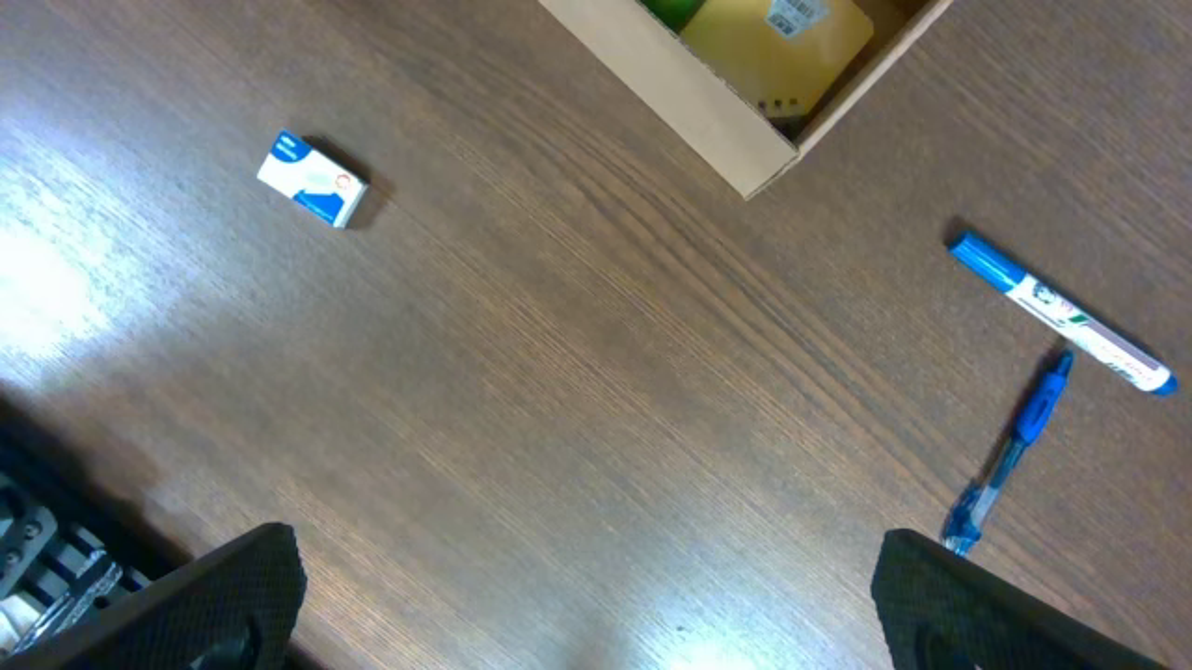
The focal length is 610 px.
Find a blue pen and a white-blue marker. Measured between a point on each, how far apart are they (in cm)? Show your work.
Blue pen: at (961, 527), depth: about 33.5 cm
White-blue marker: at (999, 270), depth: about 31.9 cm
Offset in the image plane: about 14.3 cm
Depth offset = 33.5 - 31.9 = 1.6 cm
Distance = sqrt(offset in the image plane^2 + depth offset^2) = sqrt(14.3^2 + 1.6^2) = 14.4 cm
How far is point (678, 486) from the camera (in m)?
0.347
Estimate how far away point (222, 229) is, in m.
0.350
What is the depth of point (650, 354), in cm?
34.3
